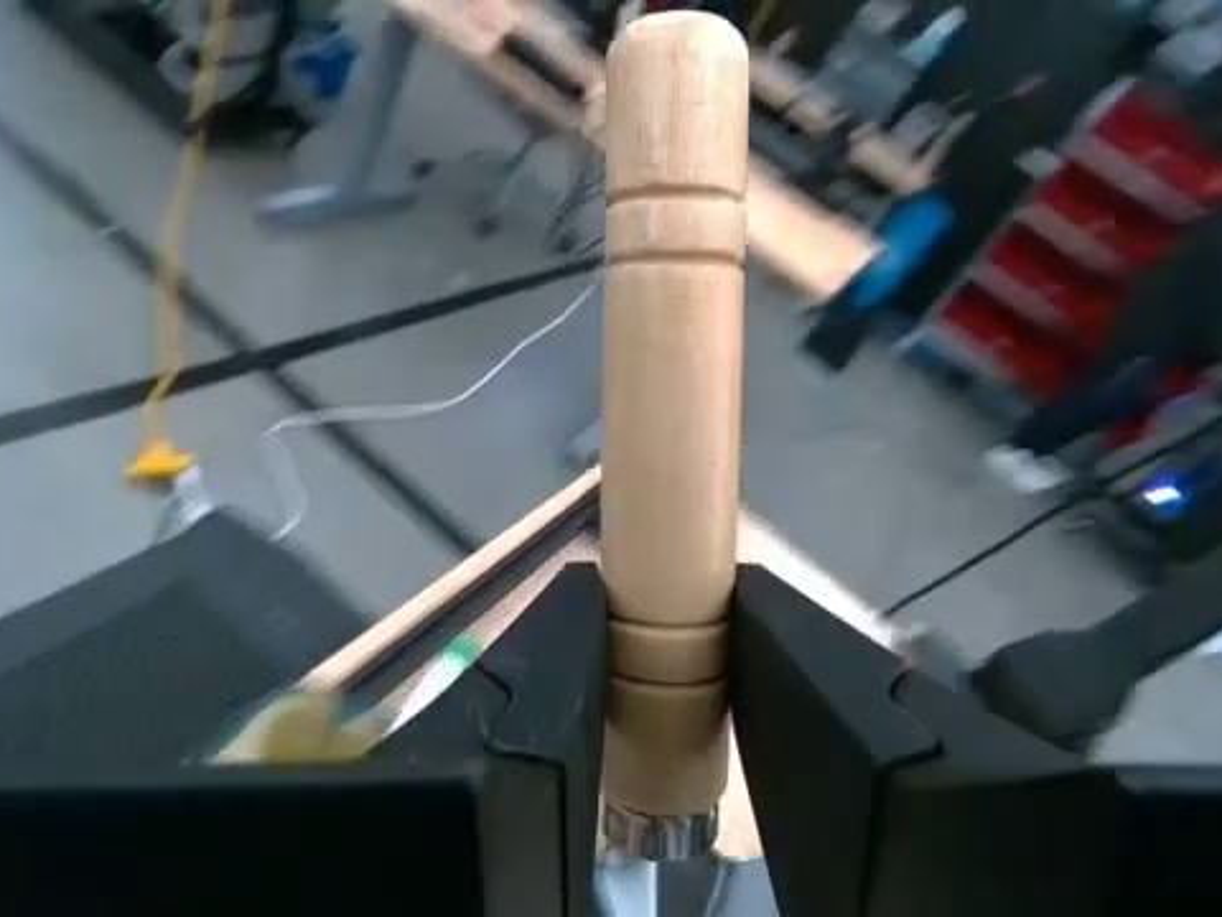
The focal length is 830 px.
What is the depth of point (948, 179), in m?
4.059
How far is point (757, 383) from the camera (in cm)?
320.7
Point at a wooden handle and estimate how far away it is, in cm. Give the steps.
Location: (678, 59)
Edge pixels: (605, 414), (740, 415)
Size in the image = √((740 − 605)² + (415 − 414)²) = 135 px
Actual size ≈ 1.5 cm
Distance = focal length × actual size ÷ size in the image = 830 × 1.5 ÷ 135 = 9.2 cm
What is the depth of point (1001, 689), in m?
0.597
